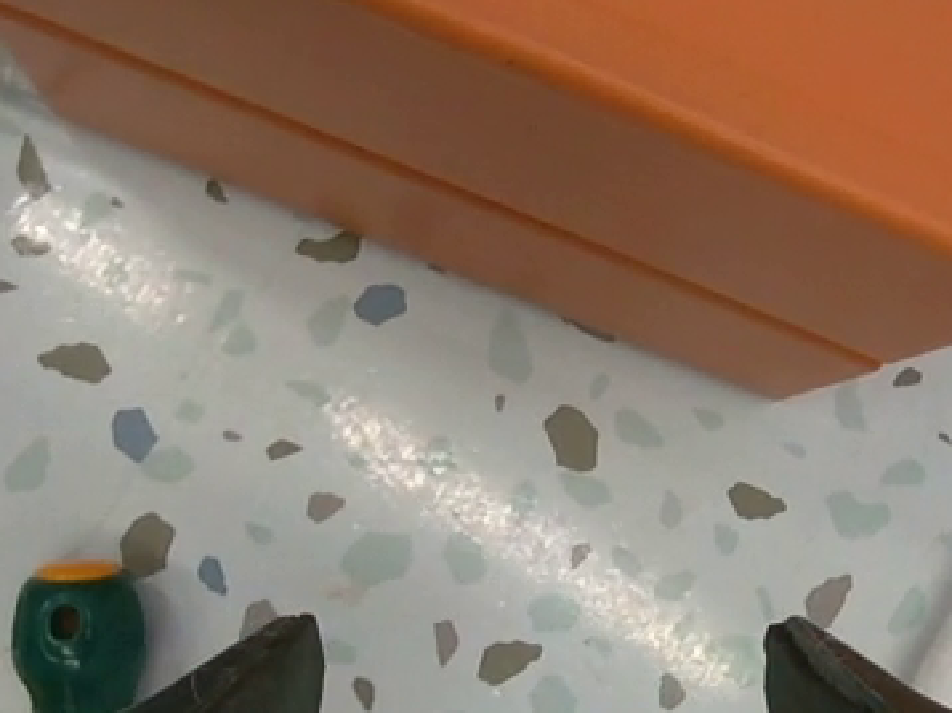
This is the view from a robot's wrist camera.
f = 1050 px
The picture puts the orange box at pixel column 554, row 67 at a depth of 176 mm.
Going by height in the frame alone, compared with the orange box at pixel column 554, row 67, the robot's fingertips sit lower.
